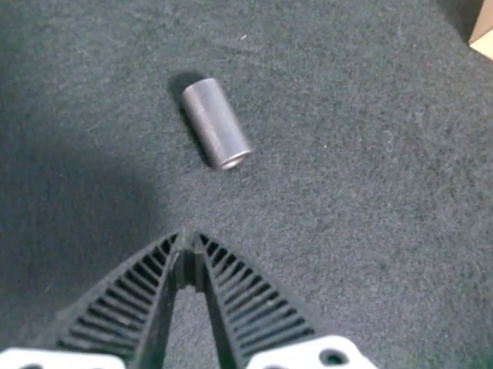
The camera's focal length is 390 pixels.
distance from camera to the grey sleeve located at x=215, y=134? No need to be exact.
approximately 6 in
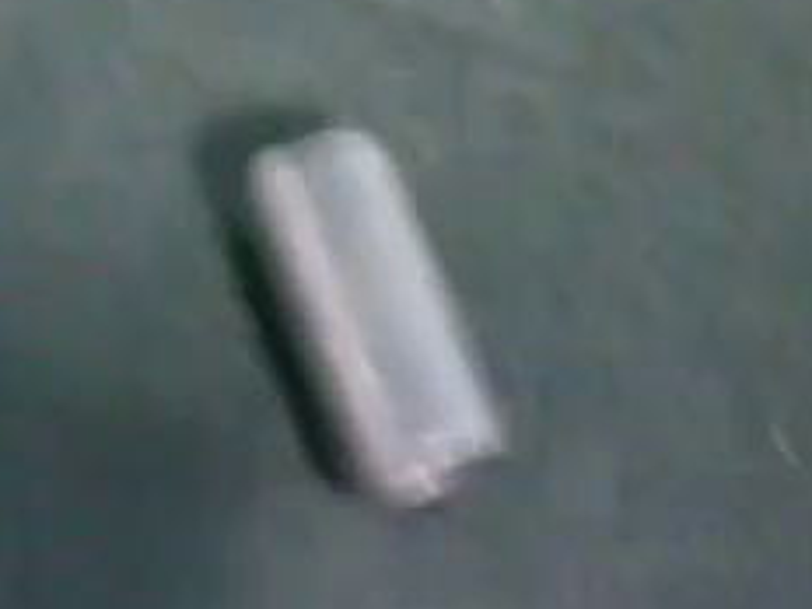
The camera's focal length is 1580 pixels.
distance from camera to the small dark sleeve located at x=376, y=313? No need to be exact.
approximately 6 in
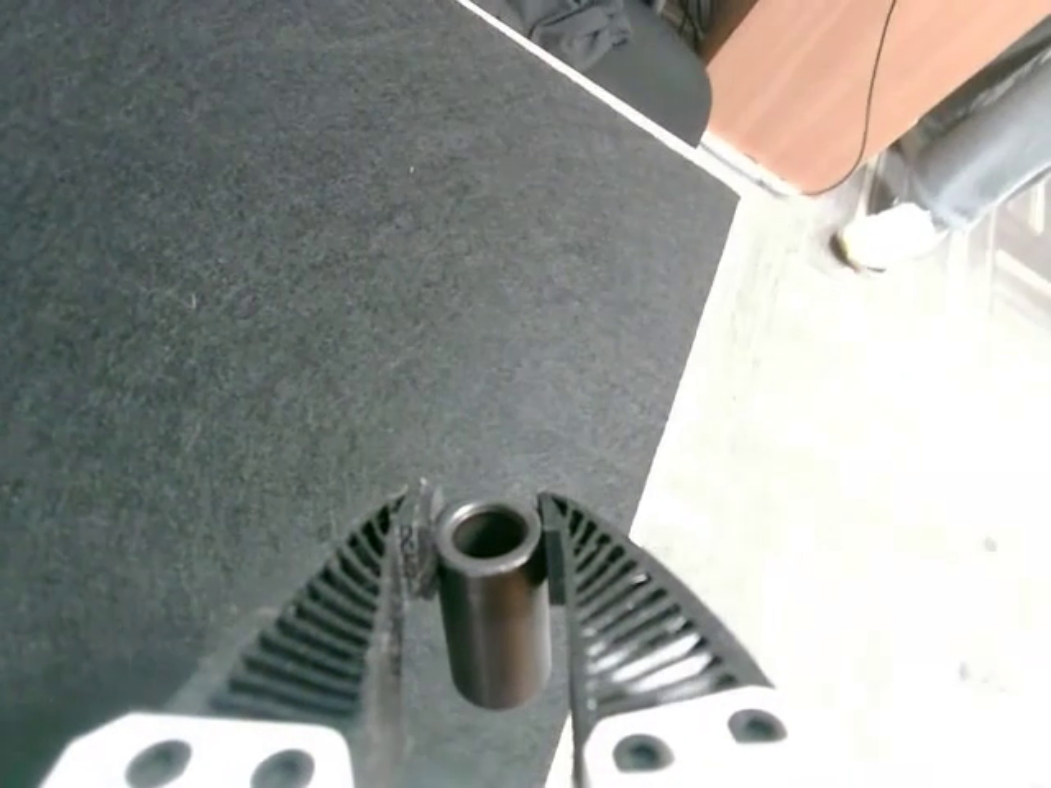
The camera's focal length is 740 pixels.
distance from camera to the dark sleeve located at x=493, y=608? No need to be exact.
approximately 5 in
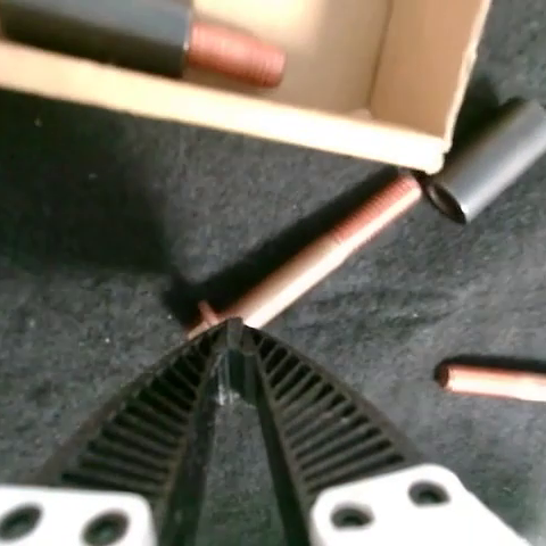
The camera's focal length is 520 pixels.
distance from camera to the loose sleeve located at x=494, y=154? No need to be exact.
approximately 5 in
